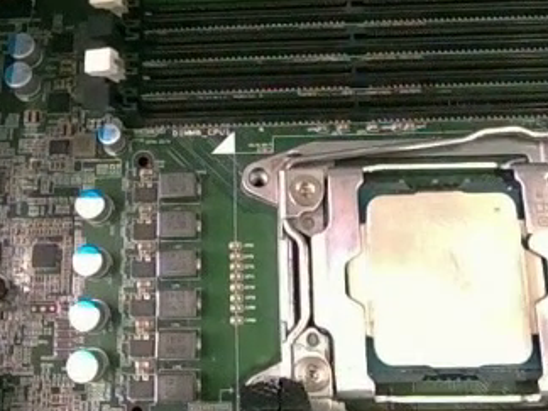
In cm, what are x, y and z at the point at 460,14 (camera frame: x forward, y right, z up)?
(19.2, 5.3, 5.5)

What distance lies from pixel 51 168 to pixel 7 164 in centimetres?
1.3

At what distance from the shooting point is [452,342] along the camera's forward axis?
16.9 cm

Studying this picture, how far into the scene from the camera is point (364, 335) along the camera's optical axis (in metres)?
0.170

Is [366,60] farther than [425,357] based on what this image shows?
Yes

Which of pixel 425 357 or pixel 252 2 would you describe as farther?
pixel 252 2

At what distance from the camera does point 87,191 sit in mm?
175

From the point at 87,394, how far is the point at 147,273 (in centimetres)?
3.4

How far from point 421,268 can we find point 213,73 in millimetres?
77

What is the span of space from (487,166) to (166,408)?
0.342 ft

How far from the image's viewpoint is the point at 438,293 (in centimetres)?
17.1

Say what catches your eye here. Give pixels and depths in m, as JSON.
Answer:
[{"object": "green motherboard", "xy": [36, 249], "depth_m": 0.180}]

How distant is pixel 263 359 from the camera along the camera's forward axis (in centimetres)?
17.5

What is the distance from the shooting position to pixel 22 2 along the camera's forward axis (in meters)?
0.195

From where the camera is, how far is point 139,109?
0.592ft

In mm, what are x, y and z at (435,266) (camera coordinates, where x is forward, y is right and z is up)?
(172, 40, -15)

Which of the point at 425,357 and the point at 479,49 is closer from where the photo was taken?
the point at 425,357

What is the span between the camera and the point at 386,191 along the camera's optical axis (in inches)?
7.04
